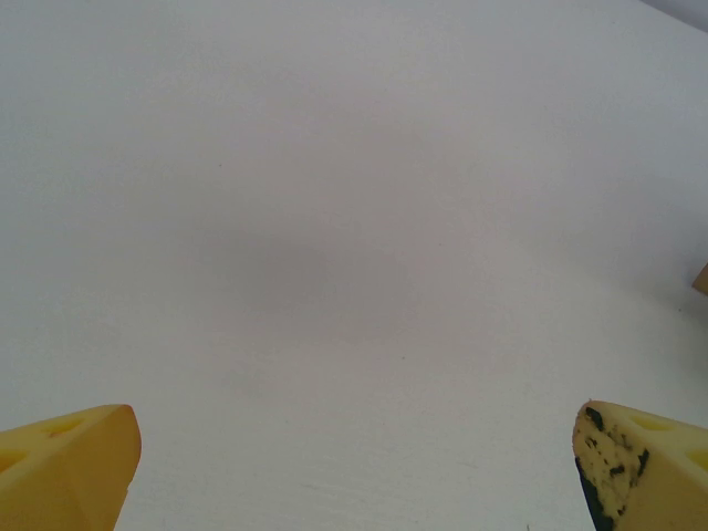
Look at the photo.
Query: What's the distance from my viewpoint to the white table @ (333, 221)?
Result: Roughly 262 mm.
Query: How far does the camera sit from the spot at pixel (520, 131)?
Result: It's roughly 322 mm from the lens.
Query: What is the depth value of the spot at pixel (560, 407)?
Result: 257 mm.
Query: If I drew a straight line from the spot at pixel (379, 60) to the white table @ (333, 221), how long would it be?
Result: The distance is about 136 mm.
Query: Estimate the distance that separates the spot at pixel (427, 468) and the spot at pixel (250, 60).
Result: 272 mm
Query: Straight-line distance, the spot at pixel (560, 407) to the spot at pixel (520, 131)?
Result: approx 196 mm
Query: For this image, is the camera closer to the spot at pixel (427, 468) or not, when compared with the spot at pixel (595, 310)?
Result: Yes.
Query: I'd like to know the distance between the spot at pixel (595, 310) and the spot at pixel (24, 44).
Result: Close to 389 mm.
